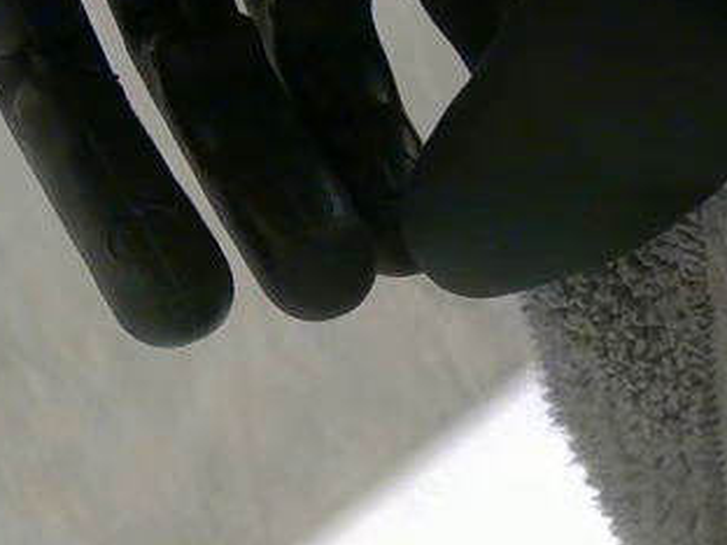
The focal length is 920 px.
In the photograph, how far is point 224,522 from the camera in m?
0.688

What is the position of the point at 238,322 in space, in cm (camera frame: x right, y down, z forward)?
(-9.2, 3.8, 68.6)

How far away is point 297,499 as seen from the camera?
705 mm

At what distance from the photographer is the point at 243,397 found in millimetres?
689

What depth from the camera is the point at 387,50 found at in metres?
0.714

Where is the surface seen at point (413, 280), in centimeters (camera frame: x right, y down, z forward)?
(4.1, 0.7, 72.8)

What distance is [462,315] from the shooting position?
0.742m

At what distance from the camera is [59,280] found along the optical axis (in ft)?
2.116

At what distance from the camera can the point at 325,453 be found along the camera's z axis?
2.332ft

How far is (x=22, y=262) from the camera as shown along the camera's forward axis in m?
0.637

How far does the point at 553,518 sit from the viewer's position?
562 millimetres

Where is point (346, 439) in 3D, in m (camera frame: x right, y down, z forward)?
(-0.013, 0.132, 0.716)
